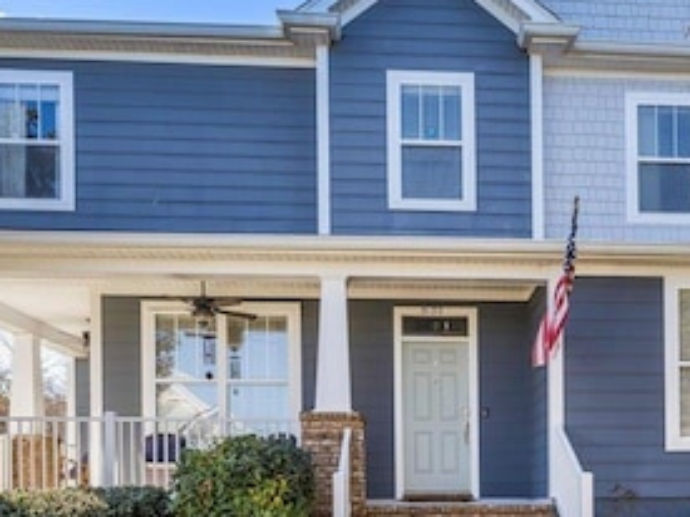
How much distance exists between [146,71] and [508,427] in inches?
228

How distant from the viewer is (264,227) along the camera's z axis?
977cm

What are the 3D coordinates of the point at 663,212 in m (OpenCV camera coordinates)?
(3.68, -0.54, 9.63)

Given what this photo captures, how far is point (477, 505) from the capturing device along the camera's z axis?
8.53 metres

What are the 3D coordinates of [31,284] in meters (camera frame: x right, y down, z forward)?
(-3.57, 0.33, 10.52)

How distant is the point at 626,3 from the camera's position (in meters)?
10.5

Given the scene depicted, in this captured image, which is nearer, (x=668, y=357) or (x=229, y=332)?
(x=668, y=357)

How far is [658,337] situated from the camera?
878 centimetres

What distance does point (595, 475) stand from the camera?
8614 millimetres

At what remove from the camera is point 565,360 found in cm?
882

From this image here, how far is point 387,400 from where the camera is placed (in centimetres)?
1020

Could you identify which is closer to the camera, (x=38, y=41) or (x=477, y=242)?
(x=477, y=242)

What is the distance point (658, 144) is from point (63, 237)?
6.50 metres

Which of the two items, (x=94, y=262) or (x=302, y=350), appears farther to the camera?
(x=302, y=350)

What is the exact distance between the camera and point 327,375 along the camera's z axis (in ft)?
27.4

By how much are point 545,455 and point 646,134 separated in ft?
12.8

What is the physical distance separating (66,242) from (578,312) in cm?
513

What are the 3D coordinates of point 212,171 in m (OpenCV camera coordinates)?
(-1.43, -0.94, 9.92)

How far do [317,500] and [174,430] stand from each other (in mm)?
2385

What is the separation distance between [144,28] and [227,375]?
398cm

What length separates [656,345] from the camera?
8.77 meters
